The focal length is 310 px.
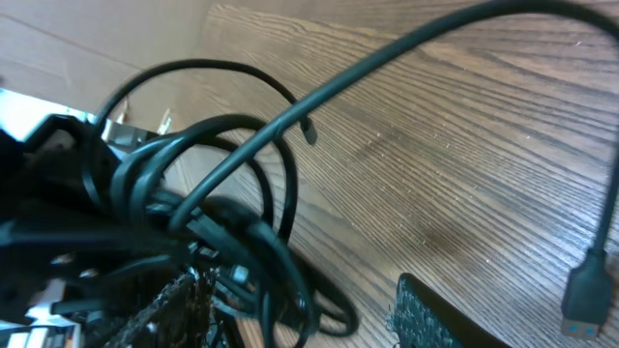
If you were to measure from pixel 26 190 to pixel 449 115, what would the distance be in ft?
0.819

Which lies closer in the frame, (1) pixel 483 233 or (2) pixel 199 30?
(1) pixel 483 233

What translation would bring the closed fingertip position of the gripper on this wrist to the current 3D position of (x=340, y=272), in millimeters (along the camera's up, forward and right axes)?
(-52, 178, 30)

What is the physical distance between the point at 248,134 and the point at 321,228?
0.222m

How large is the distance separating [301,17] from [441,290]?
1.210 feet

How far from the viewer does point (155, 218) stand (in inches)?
5.63

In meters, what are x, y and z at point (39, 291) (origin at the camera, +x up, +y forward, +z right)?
(-0.063, 0.163, -0.141)

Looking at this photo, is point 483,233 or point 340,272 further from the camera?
point 340,272

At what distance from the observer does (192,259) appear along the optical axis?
0.478 feet

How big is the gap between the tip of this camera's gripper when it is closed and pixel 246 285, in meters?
0.068

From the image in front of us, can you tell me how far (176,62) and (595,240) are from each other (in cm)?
86.9

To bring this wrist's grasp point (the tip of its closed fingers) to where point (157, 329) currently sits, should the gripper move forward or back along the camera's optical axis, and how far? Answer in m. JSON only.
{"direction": "back", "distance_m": 0.033}

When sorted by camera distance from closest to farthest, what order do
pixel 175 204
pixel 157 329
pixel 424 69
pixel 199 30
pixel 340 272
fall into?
pixel 157 329 → pixel 175 204 → pixel 424 69 → pixel 340 272 → pixel 199 30

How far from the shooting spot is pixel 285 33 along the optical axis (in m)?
0.441

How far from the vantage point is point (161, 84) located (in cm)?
81.2

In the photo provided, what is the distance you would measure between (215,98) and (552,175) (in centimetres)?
56.2

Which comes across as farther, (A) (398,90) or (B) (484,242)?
(A) (398,90)

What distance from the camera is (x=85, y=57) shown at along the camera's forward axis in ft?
2.329

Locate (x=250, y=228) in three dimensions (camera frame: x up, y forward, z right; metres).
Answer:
(-0.027, 0.149, -0.027)

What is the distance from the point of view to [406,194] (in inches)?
9.38

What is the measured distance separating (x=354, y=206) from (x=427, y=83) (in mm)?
116

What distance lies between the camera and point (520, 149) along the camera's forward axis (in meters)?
0.185

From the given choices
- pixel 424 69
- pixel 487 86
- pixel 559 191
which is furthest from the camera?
pixel 424 69

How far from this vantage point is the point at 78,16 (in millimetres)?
675

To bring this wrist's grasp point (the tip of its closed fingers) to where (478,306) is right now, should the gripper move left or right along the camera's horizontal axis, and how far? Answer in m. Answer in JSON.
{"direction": "right", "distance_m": 0.102}

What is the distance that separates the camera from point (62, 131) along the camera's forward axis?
0.570 feet

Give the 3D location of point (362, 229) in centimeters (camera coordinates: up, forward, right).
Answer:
(-4.8, 26.4, 4.6)
